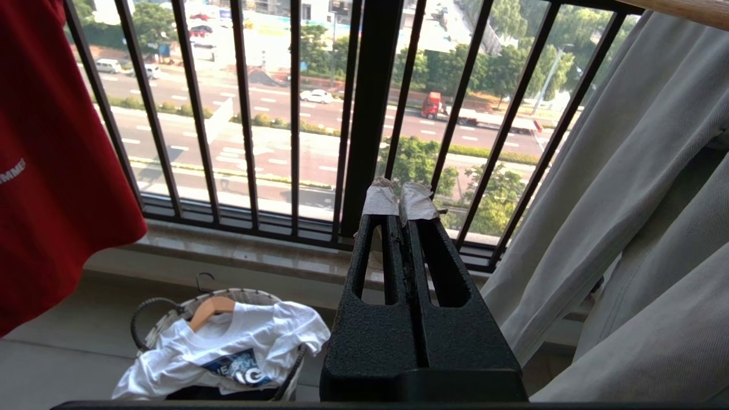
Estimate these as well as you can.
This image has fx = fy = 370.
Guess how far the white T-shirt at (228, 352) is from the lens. 82.8 cm.
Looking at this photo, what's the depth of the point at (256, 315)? 90.8 cm.
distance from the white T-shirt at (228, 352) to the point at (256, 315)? 10.8 cm.
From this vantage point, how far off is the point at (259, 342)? 85.0 cm.
